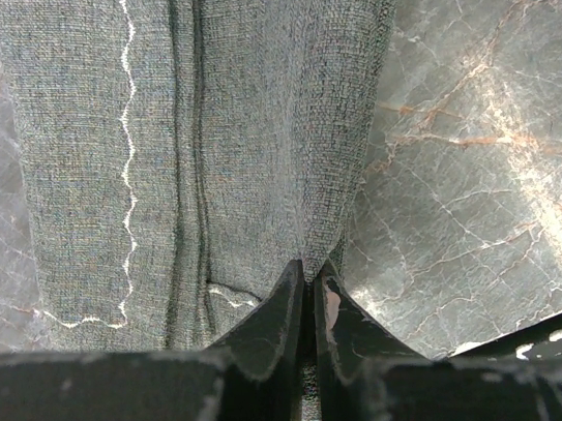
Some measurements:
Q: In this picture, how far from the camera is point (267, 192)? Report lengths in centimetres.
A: Its depth is about 18 centimetres.
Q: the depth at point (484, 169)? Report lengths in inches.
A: It's roughly 7 inches from the lens.
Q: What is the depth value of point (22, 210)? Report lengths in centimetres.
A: Roughly 22 centimetres from the viewpoint.
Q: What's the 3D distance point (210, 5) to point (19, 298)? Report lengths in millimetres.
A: 176 millimetres
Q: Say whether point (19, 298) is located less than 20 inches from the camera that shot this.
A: yes
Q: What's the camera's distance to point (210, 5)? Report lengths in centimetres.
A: Close to 17 centimetres.
